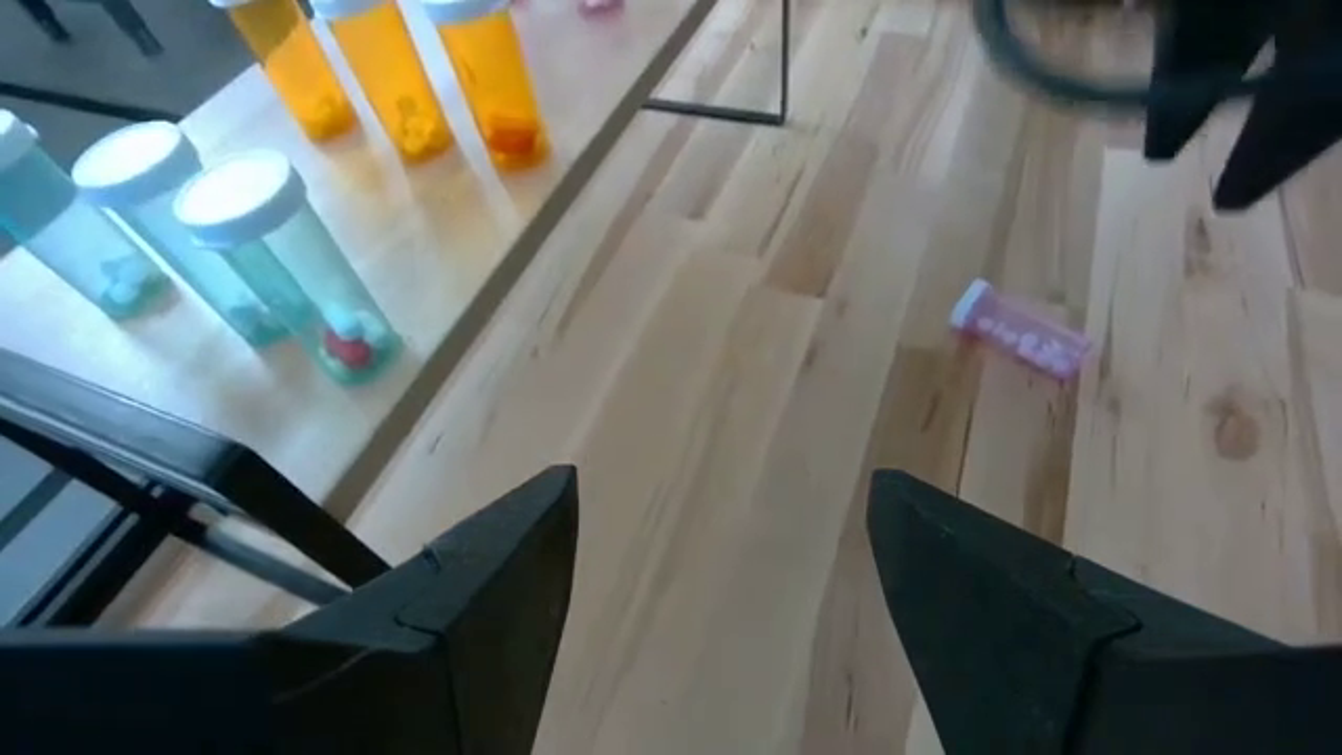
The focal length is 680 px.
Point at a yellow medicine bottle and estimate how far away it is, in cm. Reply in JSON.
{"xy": [487, 72], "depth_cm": 21.7}
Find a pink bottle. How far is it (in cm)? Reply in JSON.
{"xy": [1051, 347], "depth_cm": 33.9}
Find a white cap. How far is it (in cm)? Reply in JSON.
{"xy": [240, 200], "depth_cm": 14.9}
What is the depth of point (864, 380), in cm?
34.7
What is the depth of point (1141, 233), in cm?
37.8
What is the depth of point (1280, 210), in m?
0.375
